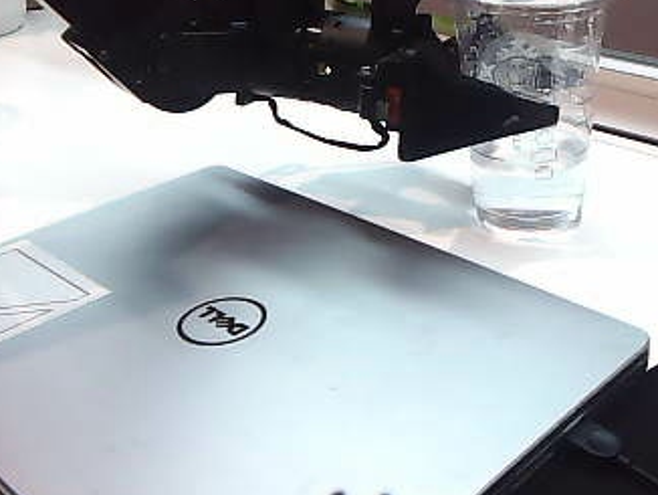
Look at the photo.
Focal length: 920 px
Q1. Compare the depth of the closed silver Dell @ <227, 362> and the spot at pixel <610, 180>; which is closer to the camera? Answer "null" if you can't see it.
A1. closed silver Dell @ <227, 362>

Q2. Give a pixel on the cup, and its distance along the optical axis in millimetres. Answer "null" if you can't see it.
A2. <537, 47>, 463 mm

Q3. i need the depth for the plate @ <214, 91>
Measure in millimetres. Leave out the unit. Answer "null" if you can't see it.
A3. null

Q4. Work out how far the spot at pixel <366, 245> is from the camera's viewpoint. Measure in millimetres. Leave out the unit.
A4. 491

